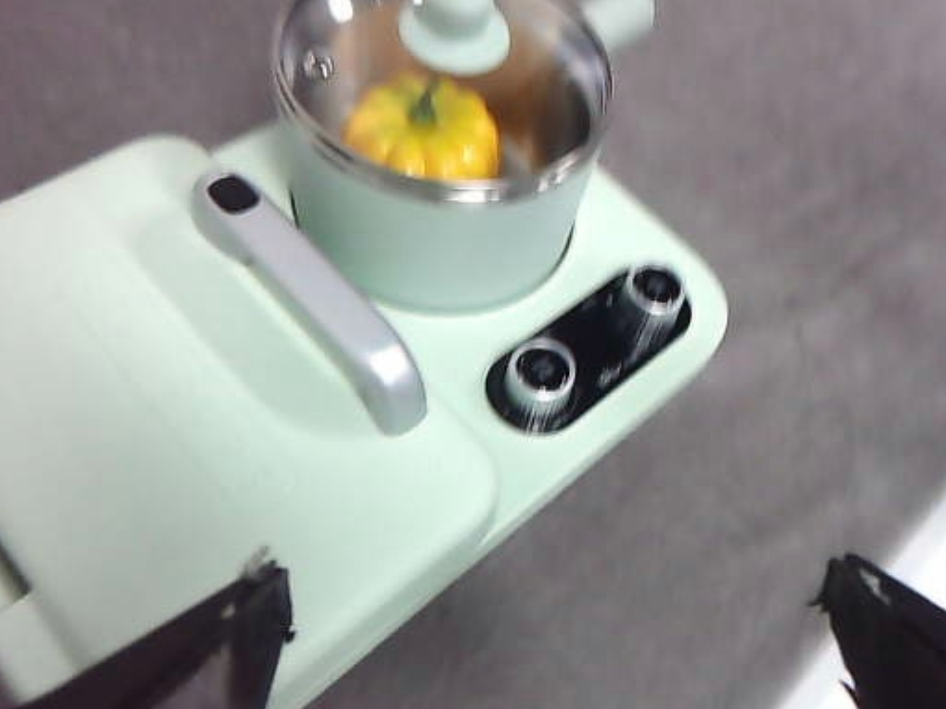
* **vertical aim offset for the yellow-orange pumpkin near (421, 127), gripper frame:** 4 centimeters up
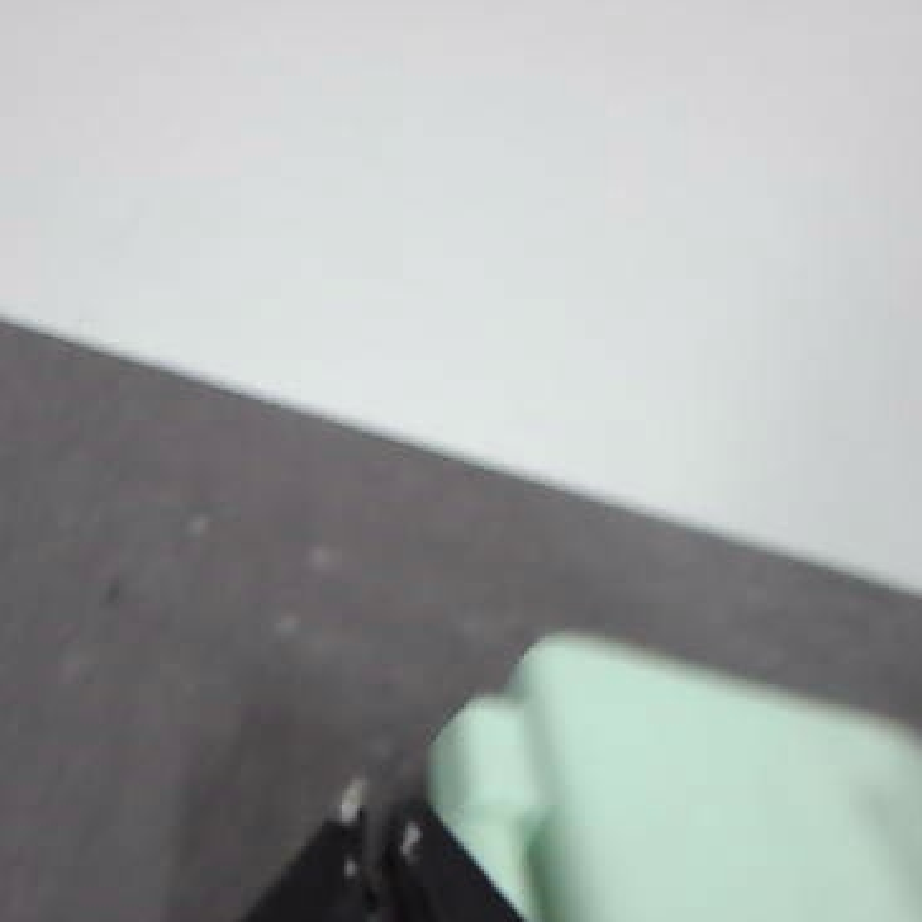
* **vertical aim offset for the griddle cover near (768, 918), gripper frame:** 12 centimeters down
